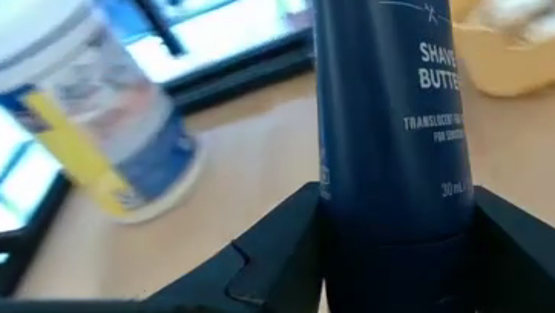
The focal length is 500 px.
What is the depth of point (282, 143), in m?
0.469
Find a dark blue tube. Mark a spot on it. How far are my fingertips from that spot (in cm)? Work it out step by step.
Where the fingertips would meet: pixel (392, 205), depth ≈ 11.0 cm
Dark blue tube: pixel (379, 68), depth ≈ 8.6 cm
Ahead = object depth - fingertip depth = 8.6 - 11.0 = -2.4 cm
Right of the fingertips ≈ -0.4 cm
Down from the fingertips ≈ -2.8 cm
Total distance = √(ahead² + right² + down²) = √((-2.4)² + (-0.4)² + (-2.8)²) = 3.7 cm
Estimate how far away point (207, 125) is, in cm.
54.9
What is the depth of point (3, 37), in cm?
34.7
